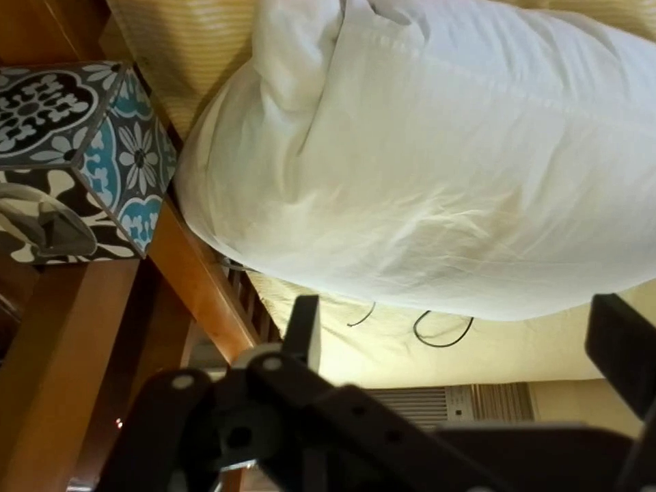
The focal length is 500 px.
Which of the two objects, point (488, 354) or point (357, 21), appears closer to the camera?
point (357, 21)

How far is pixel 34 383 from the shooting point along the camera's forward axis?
0.396 meters

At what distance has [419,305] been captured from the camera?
609 millimetres

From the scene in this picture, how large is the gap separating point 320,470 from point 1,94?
45.1 centimetres

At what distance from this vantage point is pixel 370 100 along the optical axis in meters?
0.384

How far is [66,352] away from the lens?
42.1 cm

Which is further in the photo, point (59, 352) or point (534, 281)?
point (534, 281)

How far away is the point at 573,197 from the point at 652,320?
2.440ft

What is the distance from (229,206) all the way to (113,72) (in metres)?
0.145

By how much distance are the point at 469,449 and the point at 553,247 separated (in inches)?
17.87

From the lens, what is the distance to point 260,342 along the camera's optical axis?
0.945 metres

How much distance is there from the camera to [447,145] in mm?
406

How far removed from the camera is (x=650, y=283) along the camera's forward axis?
0.907m

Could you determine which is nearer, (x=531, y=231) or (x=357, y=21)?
(x=357, y=21)

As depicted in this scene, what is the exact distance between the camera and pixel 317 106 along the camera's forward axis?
1.283 feet

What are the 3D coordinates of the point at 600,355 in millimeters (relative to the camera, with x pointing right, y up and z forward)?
(83, -33, 147)

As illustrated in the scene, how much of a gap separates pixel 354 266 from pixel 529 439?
447 mm

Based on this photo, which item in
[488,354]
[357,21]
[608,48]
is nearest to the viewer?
[357,21]

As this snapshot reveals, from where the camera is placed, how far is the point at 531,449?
8.7 cm

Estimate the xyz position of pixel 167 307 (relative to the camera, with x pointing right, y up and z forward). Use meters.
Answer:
(-0.244, -0.094, 0.785)

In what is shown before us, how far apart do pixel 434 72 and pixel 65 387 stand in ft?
1.260

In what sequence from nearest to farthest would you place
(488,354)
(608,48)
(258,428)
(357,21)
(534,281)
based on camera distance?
1. (258,428)
2. (357,21)
3. (608,48)
4. (534,281)
5. (488,354)

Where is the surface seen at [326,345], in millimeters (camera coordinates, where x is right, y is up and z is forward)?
(-3, -214, 1078)
